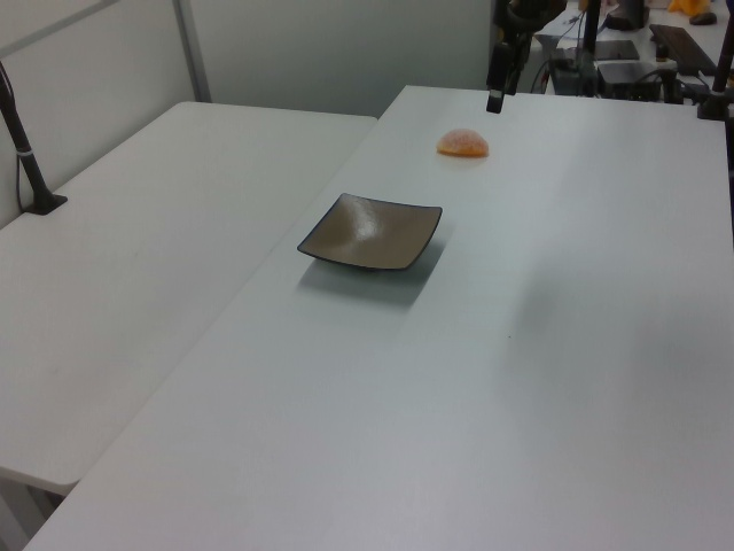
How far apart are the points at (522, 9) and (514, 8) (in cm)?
1.1
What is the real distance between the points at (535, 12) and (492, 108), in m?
0.142
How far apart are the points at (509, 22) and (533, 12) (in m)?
0.035
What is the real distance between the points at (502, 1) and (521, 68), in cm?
13.3
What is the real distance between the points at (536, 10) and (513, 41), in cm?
5.0
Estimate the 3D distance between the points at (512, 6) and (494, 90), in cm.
11.5
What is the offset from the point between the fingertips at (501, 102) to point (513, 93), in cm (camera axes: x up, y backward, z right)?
2.2, -3.0, 2.4
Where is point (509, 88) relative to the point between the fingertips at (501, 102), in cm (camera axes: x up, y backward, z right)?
2.9, -2.9, 1.8
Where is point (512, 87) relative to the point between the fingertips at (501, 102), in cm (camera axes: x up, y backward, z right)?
3.0, -2.7, 2.1
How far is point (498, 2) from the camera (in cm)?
98.5
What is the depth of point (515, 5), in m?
0.969
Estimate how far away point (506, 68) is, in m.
0.978
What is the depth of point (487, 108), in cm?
104.0
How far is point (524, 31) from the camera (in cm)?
98.1
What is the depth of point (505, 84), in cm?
99.1
